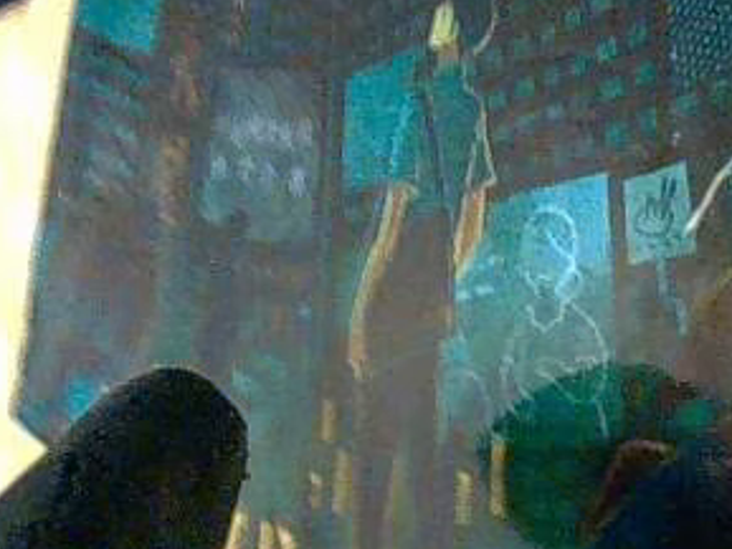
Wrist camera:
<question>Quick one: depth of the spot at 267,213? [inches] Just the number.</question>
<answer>5.9</answer>
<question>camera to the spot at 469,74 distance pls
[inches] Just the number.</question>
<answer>4.6</answer>
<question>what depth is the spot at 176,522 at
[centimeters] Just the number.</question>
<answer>8.5</answer>
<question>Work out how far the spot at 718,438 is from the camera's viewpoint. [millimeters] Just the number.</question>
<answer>85</answer>
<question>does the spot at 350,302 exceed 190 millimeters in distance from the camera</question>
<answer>No</answer>
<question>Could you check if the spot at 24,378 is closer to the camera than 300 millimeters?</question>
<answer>Yes</answer>
